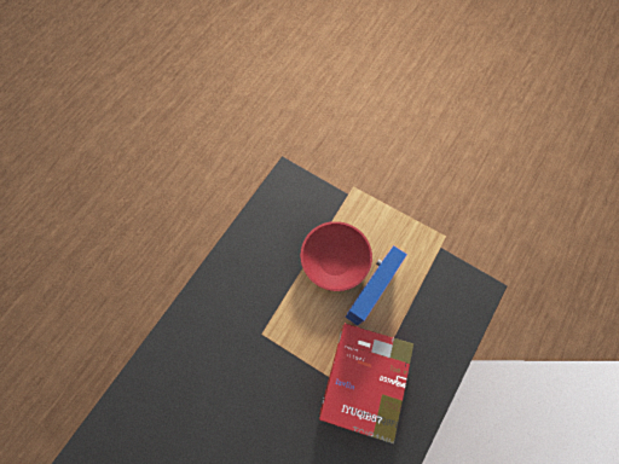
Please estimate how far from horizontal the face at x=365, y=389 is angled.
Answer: 0°
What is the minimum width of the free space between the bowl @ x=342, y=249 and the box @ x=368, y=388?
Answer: 6 centimeters
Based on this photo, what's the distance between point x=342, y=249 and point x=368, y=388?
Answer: 27 centimeters
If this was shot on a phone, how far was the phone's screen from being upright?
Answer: 72°
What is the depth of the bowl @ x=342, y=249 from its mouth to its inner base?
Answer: 4 centimeters
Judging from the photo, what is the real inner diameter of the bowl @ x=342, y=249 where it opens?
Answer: 13 centimeters
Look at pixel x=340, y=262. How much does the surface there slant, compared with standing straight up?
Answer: 90°
